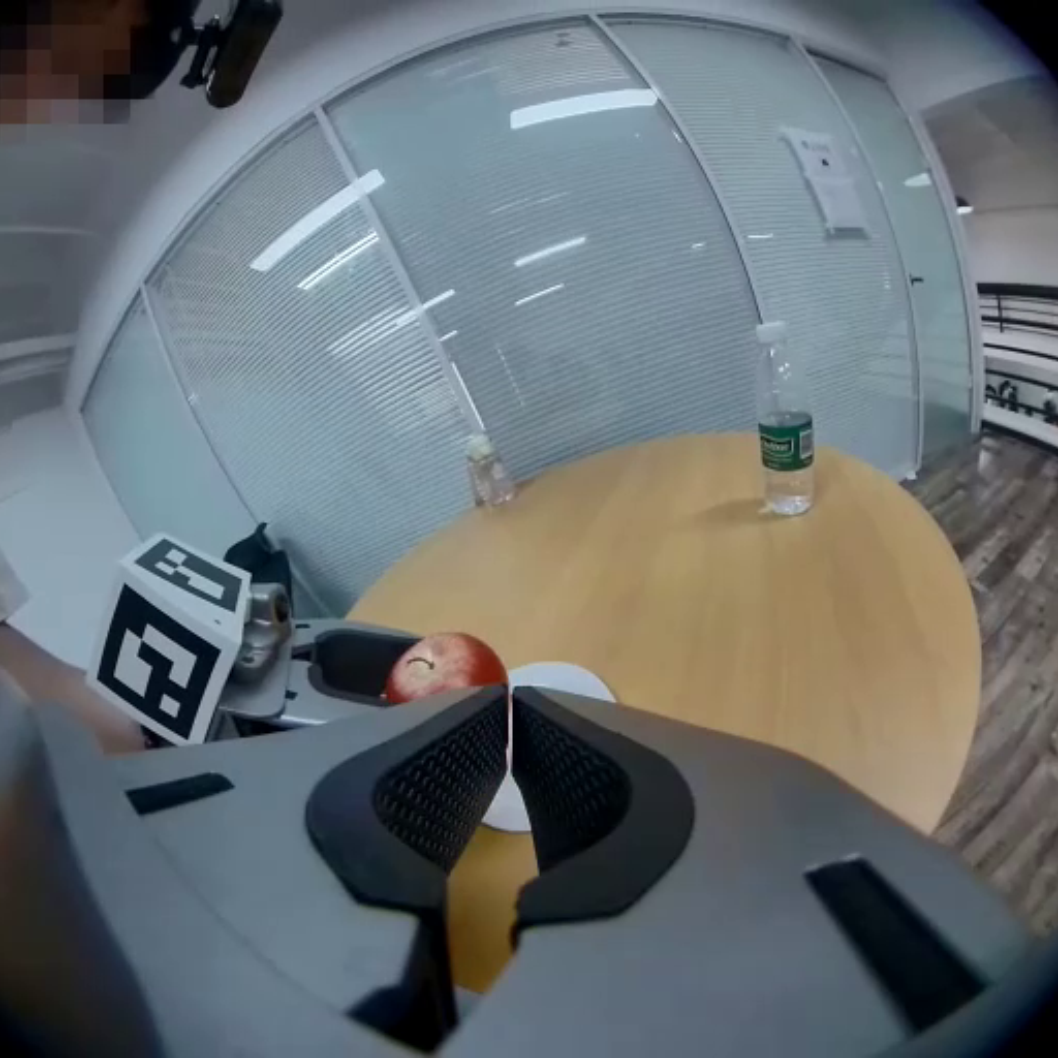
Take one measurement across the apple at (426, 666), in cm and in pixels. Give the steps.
Physical size: about 6.6 cm
Edge pixels: (389, 674), (495, 653)
Size in pixels = sqrt((495 - 389)^2 + (674 - 653)^2) = 108 px
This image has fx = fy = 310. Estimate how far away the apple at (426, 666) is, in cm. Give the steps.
Depth = focal length * physical size / size in pixels = 310 * 6.6 / 108 = 18.9 cm
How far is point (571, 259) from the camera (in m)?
0.750
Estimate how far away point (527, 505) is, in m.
0.731
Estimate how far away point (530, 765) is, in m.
0.086
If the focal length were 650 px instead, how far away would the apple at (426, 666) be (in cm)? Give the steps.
Depth = focal length * physical size / size in pixels = 650 * 6.6 / 108 = 39.7 cm
